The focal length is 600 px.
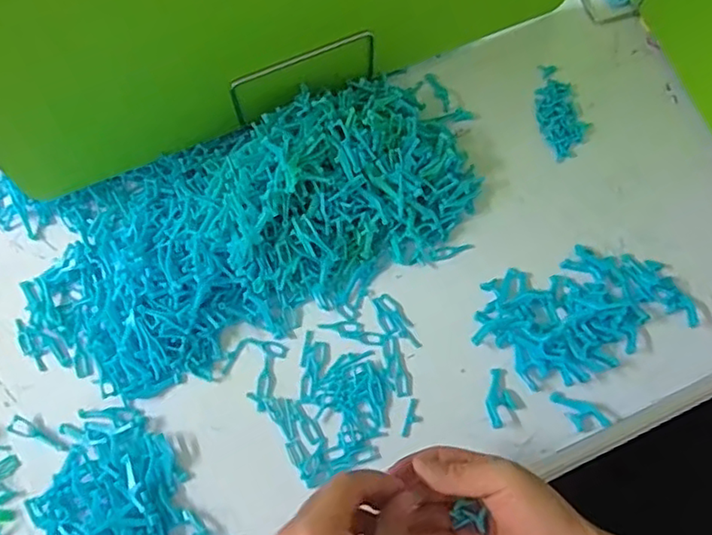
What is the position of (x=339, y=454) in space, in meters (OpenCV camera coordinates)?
(-0.014, 0.158, 0.509)

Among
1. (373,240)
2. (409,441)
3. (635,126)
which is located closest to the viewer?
(409,441)

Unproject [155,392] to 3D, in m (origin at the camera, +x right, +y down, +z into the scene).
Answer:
(-0.176, 0.110, 0.531)

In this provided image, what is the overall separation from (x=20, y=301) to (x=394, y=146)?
37.7 cm

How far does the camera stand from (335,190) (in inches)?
21.66

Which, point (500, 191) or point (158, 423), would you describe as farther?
point (500, 191)

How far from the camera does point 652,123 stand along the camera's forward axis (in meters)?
0.622

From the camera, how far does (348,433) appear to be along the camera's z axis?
515 millimetres

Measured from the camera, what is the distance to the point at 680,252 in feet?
1.874

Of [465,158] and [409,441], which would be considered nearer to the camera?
[409,441]

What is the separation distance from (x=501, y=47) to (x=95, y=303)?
496 mm

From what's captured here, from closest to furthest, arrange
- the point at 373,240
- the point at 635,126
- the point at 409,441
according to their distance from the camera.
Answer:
1. the point at 409,441
2. the point at 373,240
3. the point at 635,126

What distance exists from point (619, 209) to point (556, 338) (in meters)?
0.159

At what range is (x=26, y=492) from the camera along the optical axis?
50.2 centimetres

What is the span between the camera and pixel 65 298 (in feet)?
1.842

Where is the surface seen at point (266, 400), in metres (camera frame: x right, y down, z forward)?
(-0.079, 0.116, 0.528)

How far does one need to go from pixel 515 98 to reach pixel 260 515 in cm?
48.0

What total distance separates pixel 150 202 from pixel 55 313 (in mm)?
134

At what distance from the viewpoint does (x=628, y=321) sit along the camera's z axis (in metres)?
0.539

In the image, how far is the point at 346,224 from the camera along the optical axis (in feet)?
1.830

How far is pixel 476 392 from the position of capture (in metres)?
0.526

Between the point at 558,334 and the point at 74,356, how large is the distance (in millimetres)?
433
